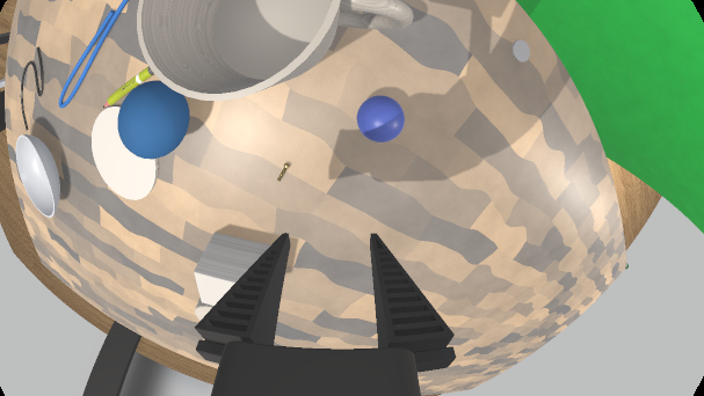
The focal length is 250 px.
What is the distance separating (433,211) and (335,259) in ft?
0.352

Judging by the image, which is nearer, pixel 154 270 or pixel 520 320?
pixel 154 270

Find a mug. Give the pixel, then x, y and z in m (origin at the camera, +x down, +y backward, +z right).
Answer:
[249, 35], at (-0.110, -0.131, -0.069)

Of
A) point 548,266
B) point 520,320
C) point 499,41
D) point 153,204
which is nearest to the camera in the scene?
point 499,41

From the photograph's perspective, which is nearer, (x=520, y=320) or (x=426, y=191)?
(x=426, y=191)

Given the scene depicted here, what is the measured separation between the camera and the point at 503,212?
0.231 meters

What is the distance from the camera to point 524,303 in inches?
13.94

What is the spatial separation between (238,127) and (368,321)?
287 mm

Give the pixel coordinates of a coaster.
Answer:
(118, 161)

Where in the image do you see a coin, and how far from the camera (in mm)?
(521, 50), 145 mm

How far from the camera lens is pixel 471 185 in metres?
0.211

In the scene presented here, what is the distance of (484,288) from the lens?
30.1 centimetres

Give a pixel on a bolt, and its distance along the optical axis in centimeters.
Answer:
(283,171), 18.7 centimeters

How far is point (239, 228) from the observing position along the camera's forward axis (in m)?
0.216

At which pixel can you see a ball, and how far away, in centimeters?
(153, 119), 11.1 centimeters

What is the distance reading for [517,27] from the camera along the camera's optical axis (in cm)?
13.6

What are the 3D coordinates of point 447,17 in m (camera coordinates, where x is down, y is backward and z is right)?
(-0.130, -0.136, 0.069)

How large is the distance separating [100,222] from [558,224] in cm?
61.0

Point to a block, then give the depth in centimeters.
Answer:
(224, 265), 18.7 centimeters

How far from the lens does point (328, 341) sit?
33.6cm

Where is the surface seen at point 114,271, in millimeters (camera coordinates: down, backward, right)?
(114, -244, -369)

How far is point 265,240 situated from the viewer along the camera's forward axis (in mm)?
225

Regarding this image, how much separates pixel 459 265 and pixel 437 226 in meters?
0.077
